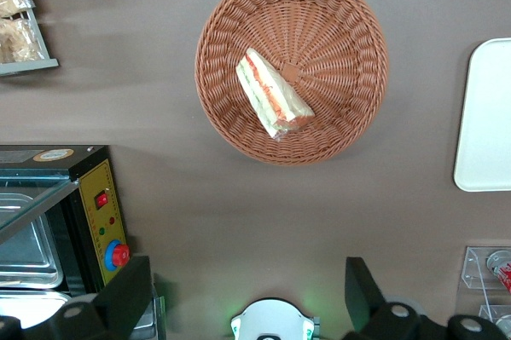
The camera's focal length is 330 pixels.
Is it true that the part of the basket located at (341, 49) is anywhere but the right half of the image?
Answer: No
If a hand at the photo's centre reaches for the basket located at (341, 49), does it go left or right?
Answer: Right
